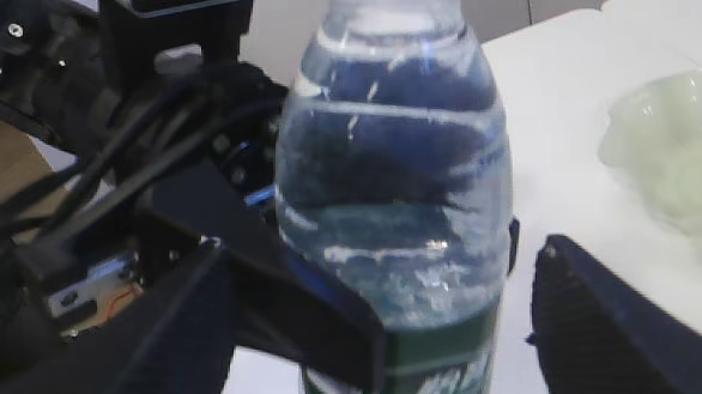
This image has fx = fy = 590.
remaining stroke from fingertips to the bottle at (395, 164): 14 millimeters.
